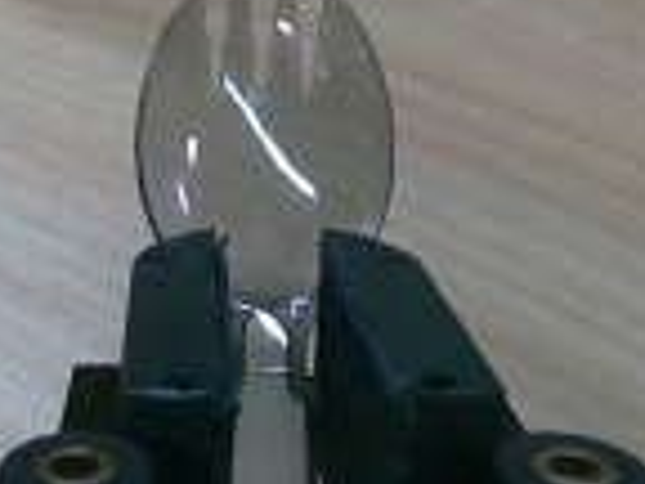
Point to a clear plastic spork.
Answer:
[266, 136]

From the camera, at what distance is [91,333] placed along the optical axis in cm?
16.0

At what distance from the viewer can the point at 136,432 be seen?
2.94 inches

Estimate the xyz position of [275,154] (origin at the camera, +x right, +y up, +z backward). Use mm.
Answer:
(-6, 11, -126)

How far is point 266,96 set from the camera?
12.8 centimetres

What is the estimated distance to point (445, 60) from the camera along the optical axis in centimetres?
19.9

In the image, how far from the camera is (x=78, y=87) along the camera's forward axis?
0.187 m

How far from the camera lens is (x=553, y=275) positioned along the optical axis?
17.5 centimetres

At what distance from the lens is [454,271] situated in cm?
17.4

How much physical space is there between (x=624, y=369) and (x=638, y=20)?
80mm

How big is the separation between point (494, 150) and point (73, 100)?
0.081m

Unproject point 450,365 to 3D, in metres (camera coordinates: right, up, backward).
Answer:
(0.010, -0.010, -0.081)

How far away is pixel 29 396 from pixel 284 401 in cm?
6.8

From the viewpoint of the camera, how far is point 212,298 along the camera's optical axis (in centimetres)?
9.0
